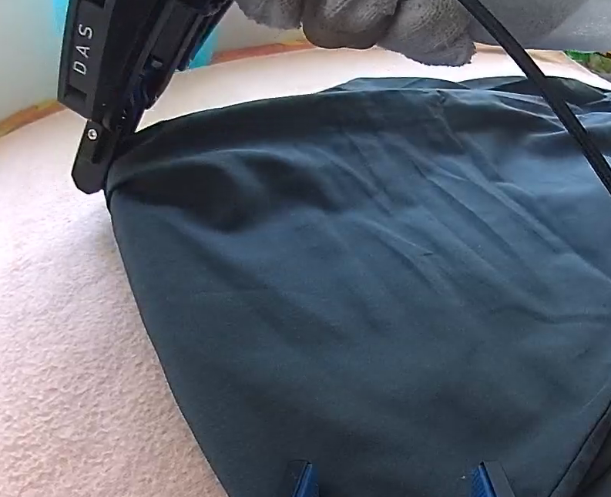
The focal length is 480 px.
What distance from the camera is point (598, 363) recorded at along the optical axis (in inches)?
5.47

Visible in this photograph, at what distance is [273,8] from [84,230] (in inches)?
5.78

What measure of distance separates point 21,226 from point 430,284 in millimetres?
218

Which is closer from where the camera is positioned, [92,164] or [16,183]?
[92,164]

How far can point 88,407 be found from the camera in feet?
0.465

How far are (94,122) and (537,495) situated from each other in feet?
0.698

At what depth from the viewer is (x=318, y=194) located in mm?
215

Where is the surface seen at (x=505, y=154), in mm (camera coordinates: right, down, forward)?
(112, -59, 256)

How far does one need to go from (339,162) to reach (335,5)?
0.357 ft

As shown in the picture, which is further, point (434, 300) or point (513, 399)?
point (434, 300)

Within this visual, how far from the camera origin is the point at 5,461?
0.405 feet

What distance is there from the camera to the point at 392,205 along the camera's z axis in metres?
0.215

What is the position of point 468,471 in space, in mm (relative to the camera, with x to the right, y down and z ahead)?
(44, 61, 115)

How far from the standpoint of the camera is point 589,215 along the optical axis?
207 mm

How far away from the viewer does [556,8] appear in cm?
12.0

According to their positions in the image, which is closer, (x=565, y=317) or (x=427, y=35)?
(x=427, y=35)

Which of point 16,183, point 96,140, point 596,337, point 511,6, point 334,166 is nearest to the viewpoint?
point 511,6

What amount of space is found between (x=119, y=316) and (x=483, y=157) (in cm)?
20.1

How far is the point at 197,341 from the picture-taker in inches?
5.89

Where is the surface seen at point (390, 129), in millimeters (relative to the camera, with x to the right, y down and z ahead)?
(44, -67, 255)

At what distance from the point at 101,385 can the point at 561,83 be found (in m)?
0.384

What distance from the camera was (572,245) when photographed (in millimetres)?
193

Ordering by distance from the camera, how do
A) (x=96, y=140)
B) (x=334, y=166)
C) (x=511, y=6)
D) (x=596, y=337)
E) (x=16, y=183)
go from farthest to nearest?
1. (x=16, y=183)
2. (x=334, y=166)
3. (x=96, y=140)
4. (x=596, y=337)
5. (x=511, y=6)
